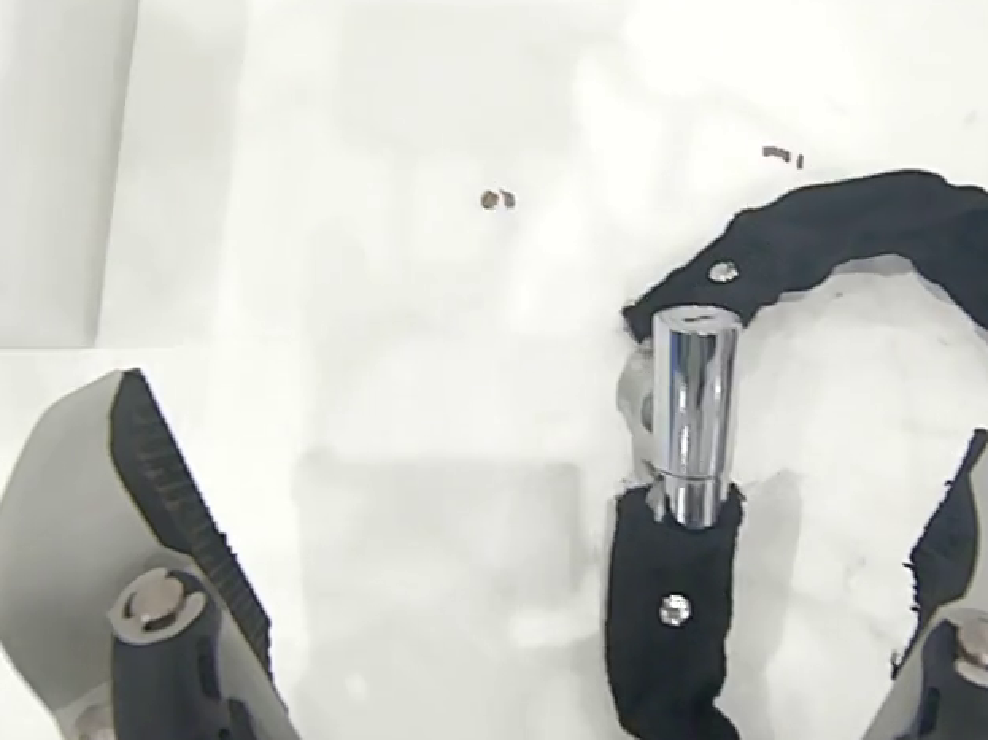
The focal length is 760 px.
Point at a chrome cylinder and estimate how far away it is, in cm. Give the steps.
Location: (694, 342)
Edges: (681, 524), (697, 305)
Size in the image = √((697 − 681)² + (524 − 305)²) = 220 px
Real size ≈ 4.8 cm
Distance from the camera = focal length × real size ÷ size in the image = 760 × 4.8 ÷ 220 = 16.6 cm
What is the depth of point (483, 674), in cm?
18.9
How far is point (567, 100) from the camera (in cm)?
21.5
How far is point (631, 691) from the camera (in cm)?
17.2
